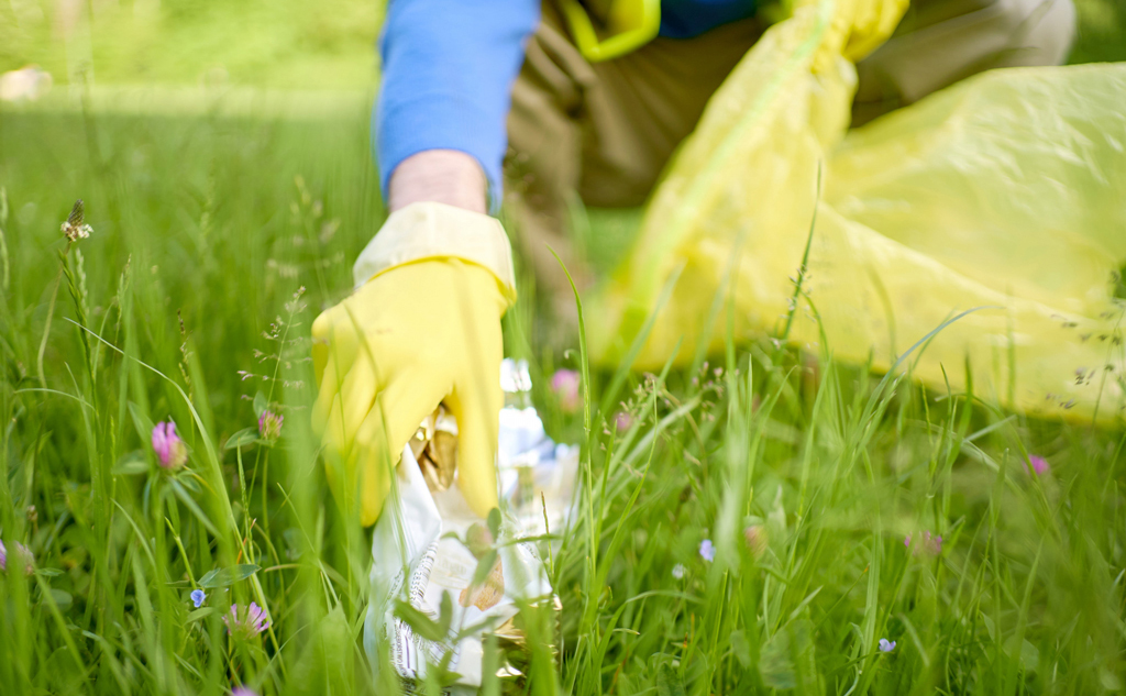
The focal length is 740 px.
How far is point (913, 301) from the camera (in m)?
0.650
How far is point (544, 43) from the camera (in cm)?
75.7
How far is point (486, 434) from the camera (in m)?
0.478
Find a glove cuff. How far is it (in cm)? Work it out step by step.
Pixel: (438, 242)
Endpoints: (368, 242), (510, 244)
Size in pixels = sqrt((510 - 368)^2 + (244 - 242)^2) = 142 px
Actual size ≈ 10.0 cm
Depth = focal length * actual size / size in pixels = 740 * 10.0 / 142 = 52.1 cm
